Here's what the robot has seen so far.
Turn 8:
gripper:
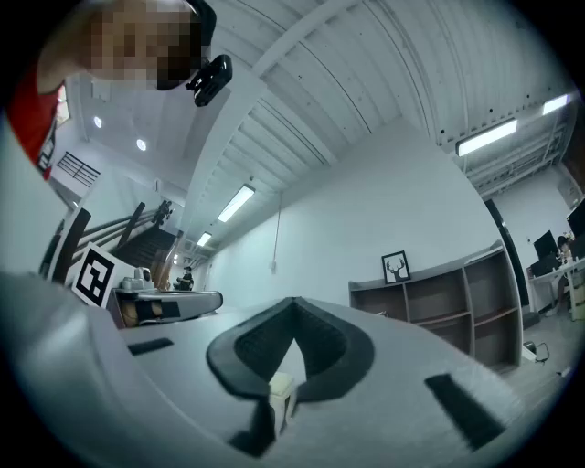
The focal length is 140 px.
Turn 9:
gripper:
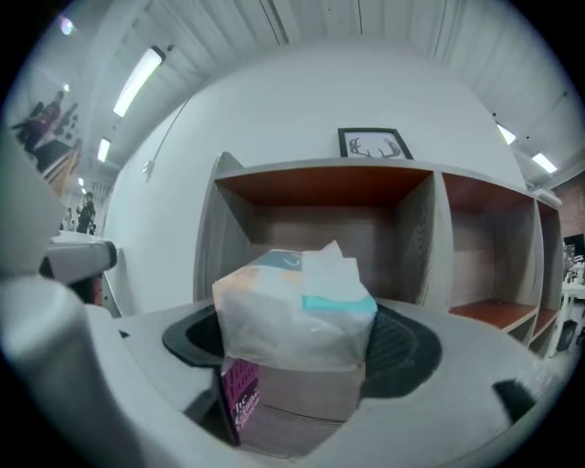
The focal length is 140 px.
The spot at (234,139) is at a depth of 1.4 feet.
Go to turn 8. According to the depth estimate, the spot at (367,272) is 2.8 feet from the camera.
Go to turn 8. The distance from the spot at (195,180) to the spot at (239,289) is 6.2 feet.
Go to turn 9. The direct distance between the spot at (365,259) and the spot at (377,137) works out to 0.9 feet.
